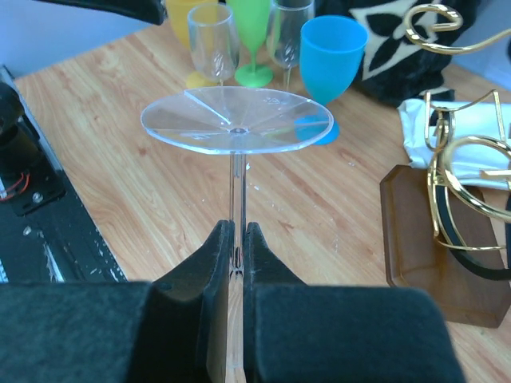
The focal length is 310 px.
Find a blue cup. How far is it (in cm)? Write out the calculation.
Position in the image: (334, 40)
Endpoints: (299, 58), (360, 62)
Apparent size = sqrt((360 - 299)**2 + (62 - 58)**2) = 61 px
Actual size ~ 7.6 cm
Distance from the camera = focal length * actual size / apparent size = 310 * 7.6 / 61 = 38.6 cm
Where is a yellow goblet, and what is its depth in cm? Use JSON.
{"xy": [180, 15], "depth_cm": 45.6}
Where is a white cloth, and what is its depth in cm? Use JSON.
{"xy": [476, 120], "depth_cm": 49.7}
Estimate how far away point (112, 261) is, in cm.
39.9
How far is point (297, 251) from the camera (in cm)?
39.9
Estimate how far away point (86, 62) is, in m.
0.648
